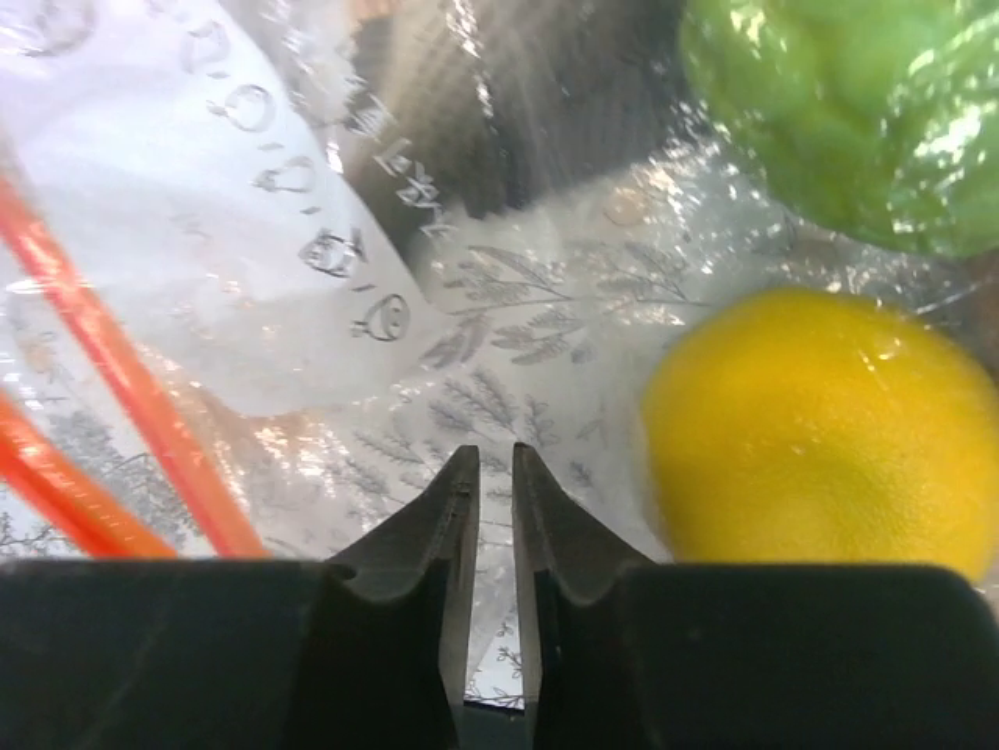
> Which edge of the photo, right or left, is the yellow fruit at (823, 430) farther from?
left
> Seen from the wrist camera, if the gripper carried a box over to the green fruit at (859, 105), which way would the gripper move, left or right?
right
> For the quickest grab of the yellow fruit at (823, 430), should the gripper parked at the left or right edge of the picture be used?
right
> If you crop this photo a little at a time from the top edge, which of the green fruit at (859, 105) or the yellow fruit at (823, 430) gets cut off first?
the green fruit
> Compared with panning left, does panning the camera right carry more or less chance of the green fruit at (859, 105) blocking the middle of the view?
more
